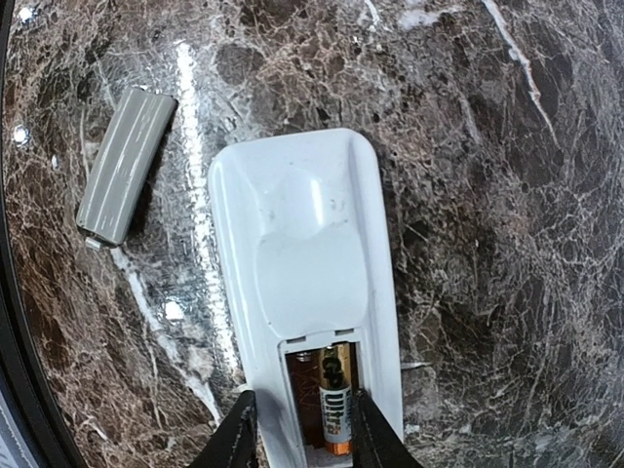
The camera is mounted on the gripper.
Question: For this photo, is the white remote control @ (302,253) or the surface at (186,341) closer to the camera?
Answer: the white remote control @ (302,253)

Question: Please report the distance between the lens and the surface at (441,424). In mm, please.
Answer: ~113 millimeters

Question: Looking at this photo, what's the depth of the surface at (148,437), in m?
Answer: ~0.124 meters

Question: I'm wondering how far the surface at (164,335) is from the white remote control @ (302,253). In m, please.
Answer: ~0.071 meters

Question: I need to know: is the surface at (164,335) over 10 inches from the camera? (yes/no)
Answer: no

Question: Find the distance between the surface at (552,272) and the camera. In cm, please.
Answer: ~10.3 centimeters

